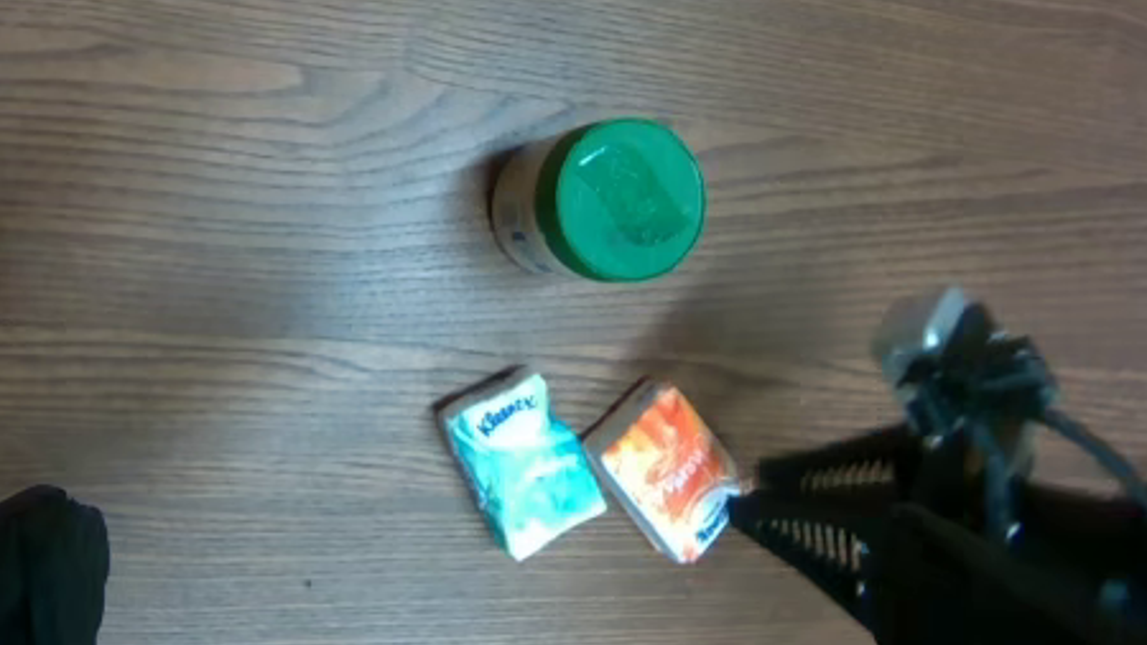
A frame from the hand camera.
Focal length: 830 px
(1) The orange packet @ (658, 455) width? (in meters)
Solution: 0.055 m wide.
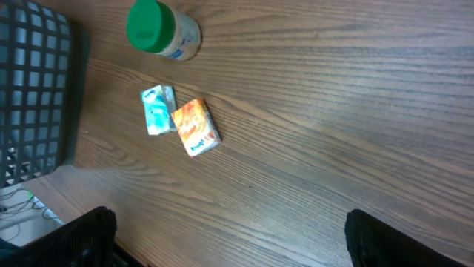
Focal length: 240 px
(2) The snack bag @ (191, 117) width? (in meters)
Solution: 0.054 m wide.
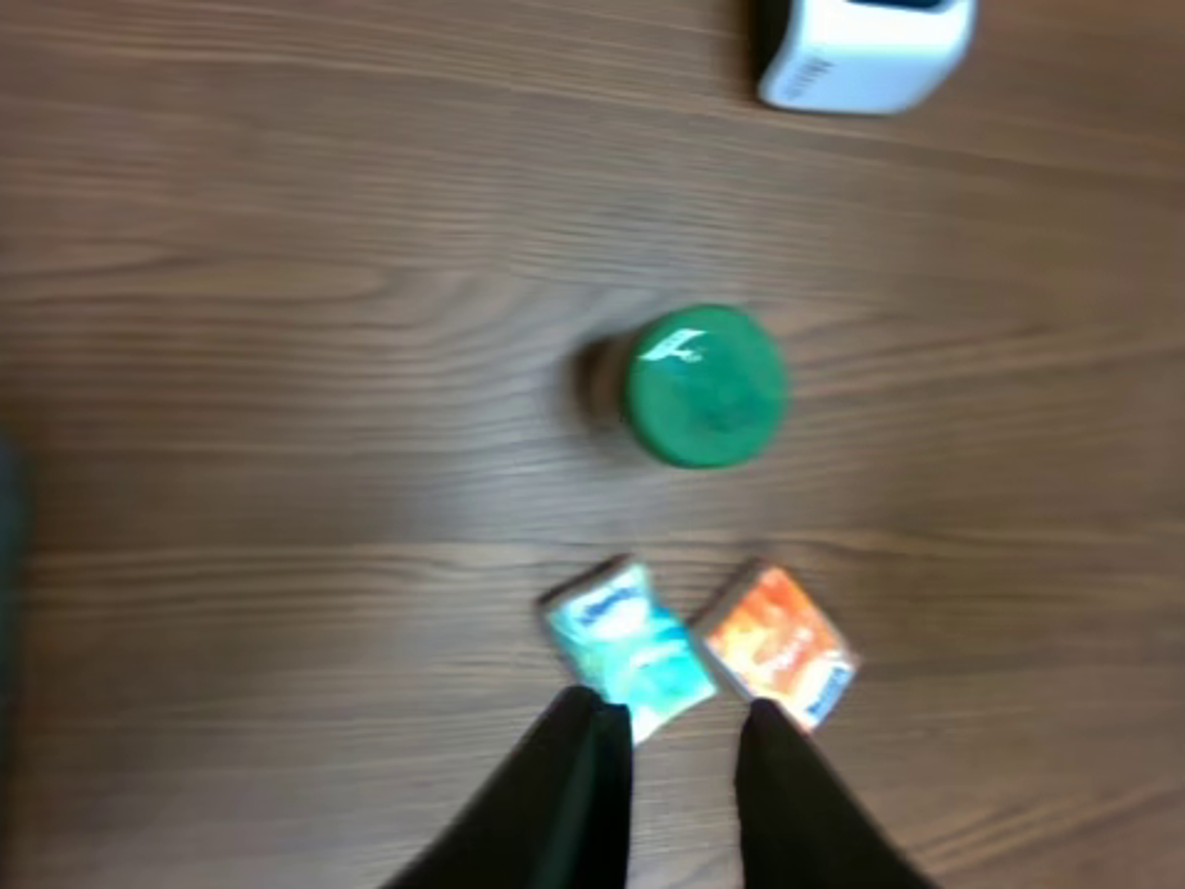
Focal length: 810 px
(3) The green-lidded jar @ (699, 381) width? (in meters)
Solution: 0.070 m wide.
